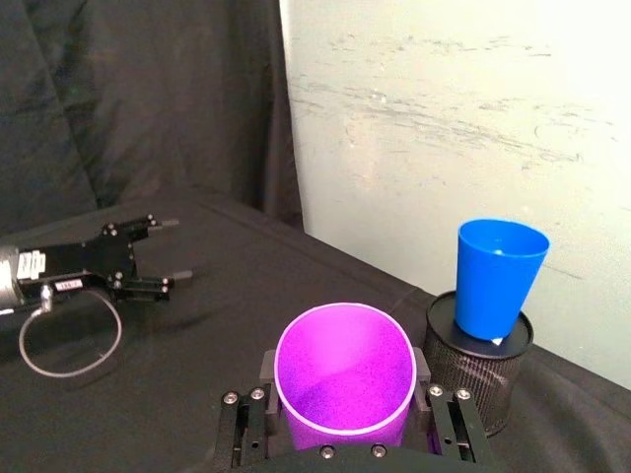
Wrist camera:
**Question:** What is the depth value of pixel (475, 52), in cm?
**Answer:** 62.7 cm.

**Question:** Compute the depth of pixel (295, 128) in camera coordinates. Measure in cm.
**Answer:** 103.8 cm.

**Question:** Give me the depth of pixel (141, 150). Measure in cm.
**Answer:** 79.7 cm.

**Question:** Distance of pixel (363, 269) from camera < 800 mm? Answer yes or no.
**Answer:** Yes.

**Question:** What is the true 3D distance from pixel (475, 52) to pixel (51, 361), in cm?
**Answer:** 73.0 cm.

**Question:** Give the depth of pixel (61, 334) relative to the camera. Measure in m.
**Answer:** 0.452 m.

